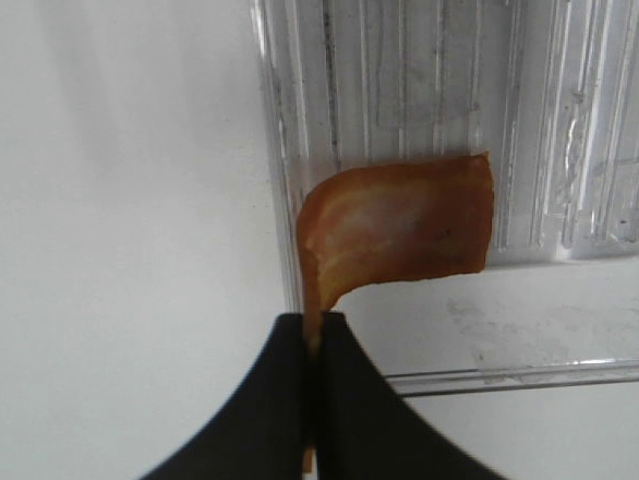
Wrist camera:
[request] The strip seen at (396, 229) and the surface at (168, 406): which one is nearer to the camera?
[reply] The strip seen at (396, 229)
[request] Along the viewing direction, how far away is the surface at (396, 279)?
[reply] 7.4 inches
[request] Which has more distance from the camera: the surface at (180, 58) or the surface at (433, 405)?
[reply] The surface at (433, 405)
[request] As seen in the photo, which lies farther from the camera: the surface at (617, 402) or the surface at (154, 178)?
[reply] The surface at (617, 402)
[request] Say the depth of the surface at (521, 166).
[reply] 6.9 inches
